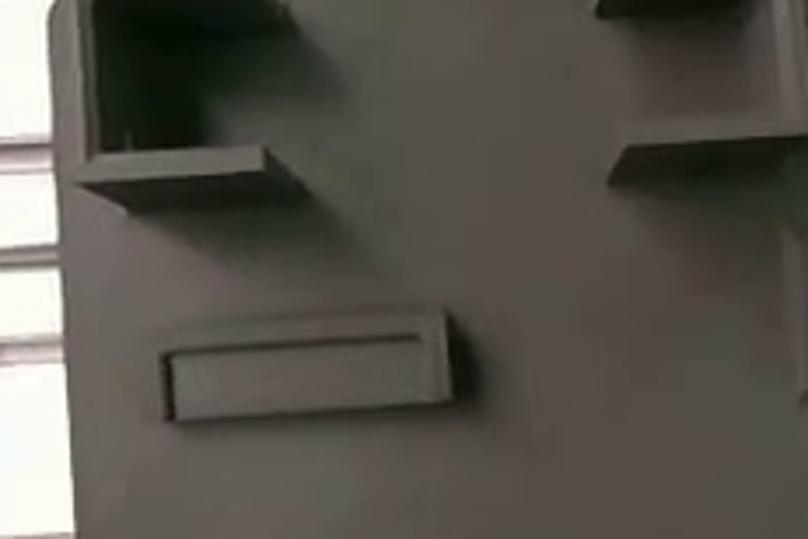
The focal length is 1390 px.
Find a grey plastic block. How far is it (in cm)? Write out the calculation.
Position in the image: (334, 362)
Edges: (163, 378), (449, 355)
Span in pixels = √((449 - 163)² + (378 - 355)²) = 287 px
Actual span ≈ 5.4 cm
Depth = focal length · actual span / span in pixels = 1390 · 5.4 / 287 = 26.2 cm
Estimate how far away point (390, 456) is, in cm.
27.0
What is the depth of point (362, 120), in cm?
27.2
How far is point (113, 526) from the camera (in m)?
0.27
